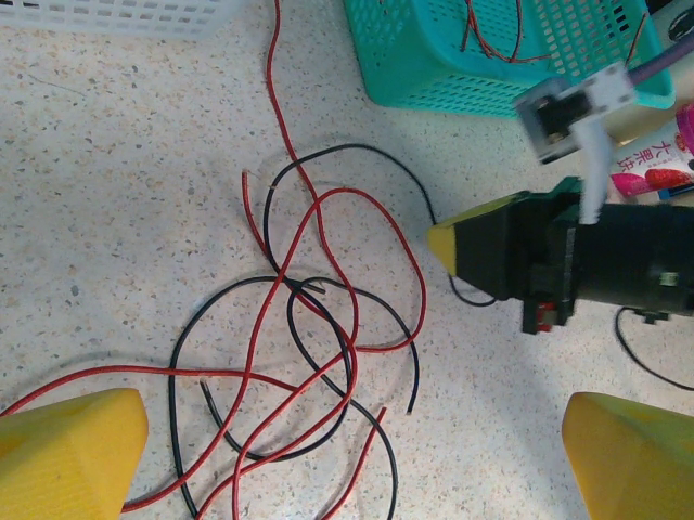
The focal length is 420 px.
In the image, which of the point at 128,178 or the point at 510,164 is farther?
the point at 510,164

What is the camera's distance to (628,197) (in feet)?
1.777

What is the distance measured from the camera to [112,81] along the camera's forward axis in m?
0.251

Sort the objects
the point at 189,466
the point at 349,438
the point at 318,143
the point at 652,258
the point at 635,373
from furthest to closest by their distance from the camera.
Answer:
the point at 635,373 → the point at 318,143 → the point at 349,438 → the point at 189,466 → the point at 652,258

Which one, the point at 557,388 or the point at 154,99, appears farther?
the point at 557,388

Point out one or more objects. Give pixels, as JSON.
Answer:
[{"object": "cables", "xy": [297, 332]}]

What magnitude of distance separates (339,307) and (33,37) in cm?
24.0

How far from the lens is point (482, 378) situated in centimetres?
34.6

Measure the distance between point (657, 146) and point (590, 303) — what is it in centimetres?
20.2

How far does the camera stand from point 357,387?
0.940 feet

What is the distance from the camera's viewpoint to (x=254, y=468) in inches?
9.44

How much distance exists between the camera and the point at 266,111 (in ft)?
0.987

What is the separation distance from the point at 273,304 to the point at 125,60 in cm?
17.7

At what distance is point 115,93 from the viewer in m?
0.251

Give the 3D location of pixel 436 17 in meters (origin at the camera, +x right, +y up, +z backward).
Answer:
(0.090, 0.244, -0.422)

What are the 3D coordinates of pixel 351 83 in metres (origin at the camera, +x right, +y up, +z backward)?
(0.004, 0.145, -0.348)

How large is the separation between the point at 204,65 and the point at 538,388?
0.377 m

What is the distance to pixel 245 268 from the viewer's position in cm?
26.7
